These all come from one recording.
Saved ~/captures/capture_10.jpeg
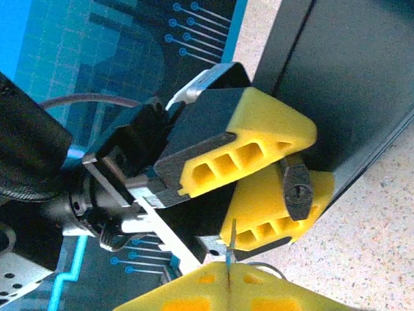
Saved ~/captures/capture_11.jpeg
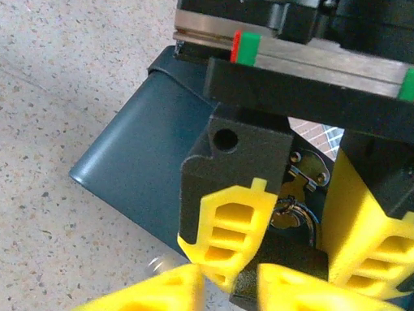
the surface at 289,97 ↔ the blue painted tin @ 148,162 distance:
8.1 cm.
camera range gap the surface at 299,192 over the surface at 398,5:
6.9 cm.
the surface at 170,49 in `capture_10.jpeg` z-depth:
75.3 cm.
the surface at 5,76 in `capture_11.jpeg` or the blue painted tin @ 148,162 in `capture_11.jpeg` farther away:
The surface at 5,76 in `capture_11.jpeg`.
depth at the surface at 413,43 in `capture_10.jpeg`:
11.5 cm.
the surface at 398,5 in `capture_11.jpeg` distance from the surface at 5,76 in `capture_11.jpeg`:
24.8 cm.
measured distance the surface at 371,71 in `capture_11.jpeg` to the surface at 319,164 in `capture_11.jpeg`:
7.4 cm.
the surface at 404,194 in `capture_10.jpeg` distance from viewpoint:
24.5 cm.
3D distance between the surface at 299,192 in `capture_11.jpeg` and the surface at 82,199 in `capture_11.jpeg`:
16.3 cm.
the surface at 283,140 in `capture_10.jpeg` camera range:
13.3 cm.
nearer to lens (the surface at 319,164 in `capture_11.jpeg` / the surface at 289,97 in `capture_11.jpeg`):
The surface at 289,97 in `capture_11.jpeg`.
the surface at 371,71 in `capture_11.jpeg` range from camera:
6.2 cm.
